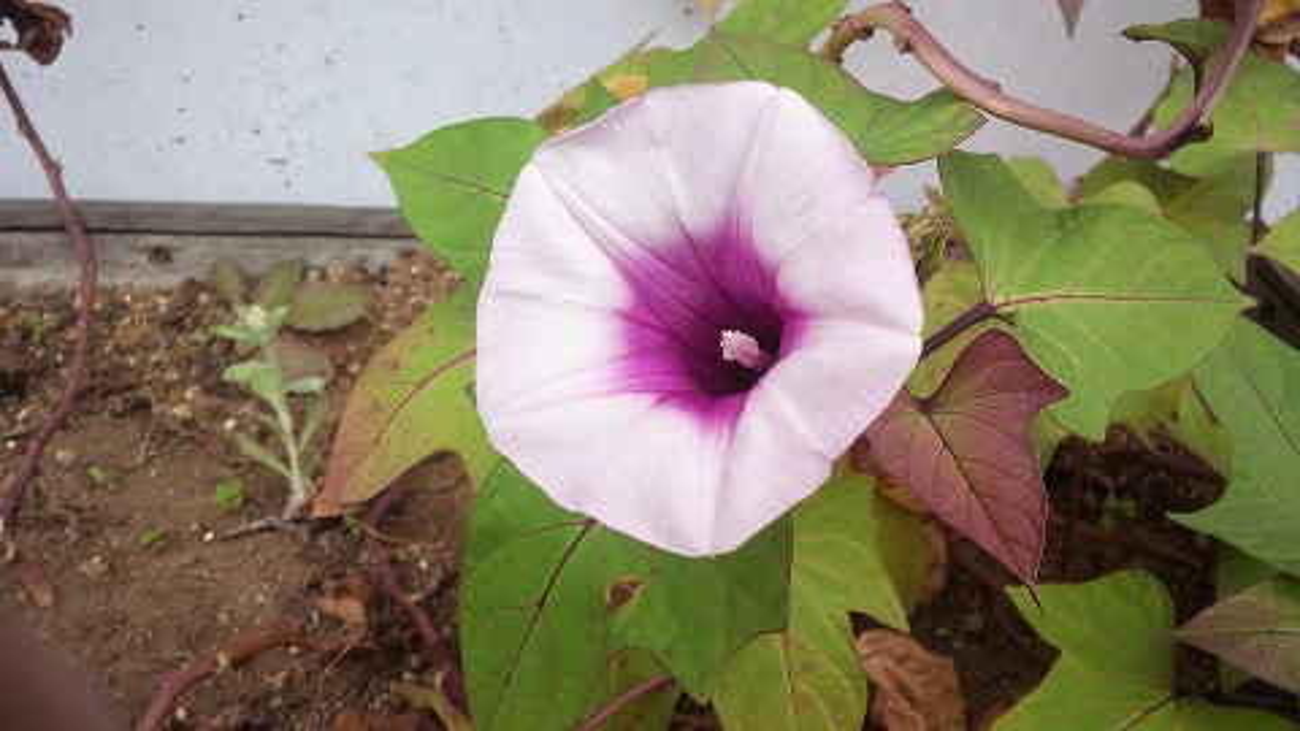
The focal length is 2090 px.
1. Quick check: width of the purple-tinted leaf @ (976, 450) (cm)?
3 centimeters
